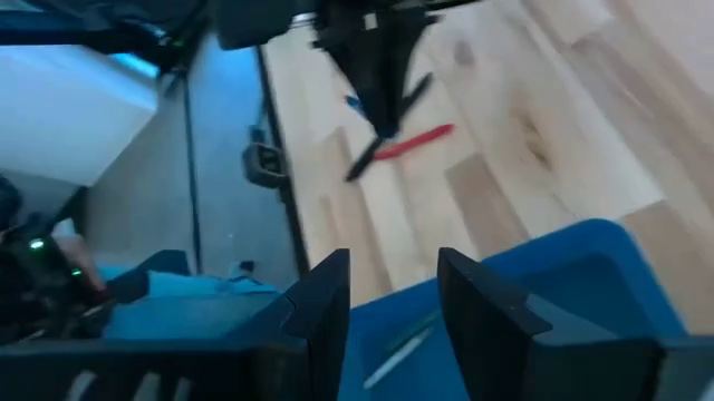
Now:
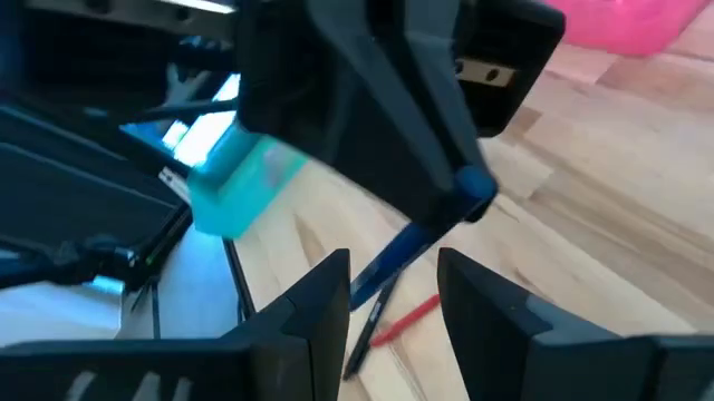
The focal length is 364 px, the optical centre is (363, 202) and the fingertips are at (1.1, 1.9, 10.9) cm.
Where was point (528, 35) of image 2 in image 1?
out of view
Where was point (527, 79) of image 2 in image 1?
out of view
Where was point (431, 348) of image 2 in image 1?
[424, 171]
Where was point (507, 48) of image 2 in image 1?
out of view
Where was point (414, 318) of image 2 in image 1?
[418, 142]
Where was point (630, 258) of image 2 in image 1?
[640, 125]
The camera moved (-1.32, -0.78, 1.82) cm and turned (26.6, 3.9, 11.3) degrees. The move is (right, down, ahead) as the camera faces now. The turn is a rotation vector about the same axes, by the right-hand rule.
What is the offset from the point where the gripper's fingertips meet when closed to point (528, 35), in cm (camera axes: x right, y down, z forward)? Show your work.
Match in image 1: out of view, so can't triangulate
Depth by eye: about 15.1 cm
Right of the camera = (x - centre x) * depth / focal length = (528 - 363) * 15.1 / 364 = 6.8 cm
Down from the camera = (y - centre y) * depth / focal length = (35 - 202) * 15.1 / 364 = -6.9 cm
From the fingertips = (right, down, depth) - fingertips = (6.8, -6.9, 15.1) - (1.1, 1.9, 10.9) = (5.7, -8.8, 4.2) cm
Between the fingers? no
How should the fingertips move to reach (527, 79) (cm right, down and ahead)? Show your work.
Match in image 1: out of view, so can't triangulate
Depth by eye: about 16.4 cm
Right of the camera = (x - centre x) * depth / focal length = (527 - 363) * 16.4 / 364 = 7.4 cm
Down from the camera = (y - centre y) * depth / focal length = (79 - 202) * 16.4 / 364 = -5.5 cm
From the fingertips = (right, down, depth) - fingertips = (7.4, -5.5, 16.4) - (1.1, 1.9, 10.9) = (6.3, -7.4, 5.5) cm
Between the fingers? no
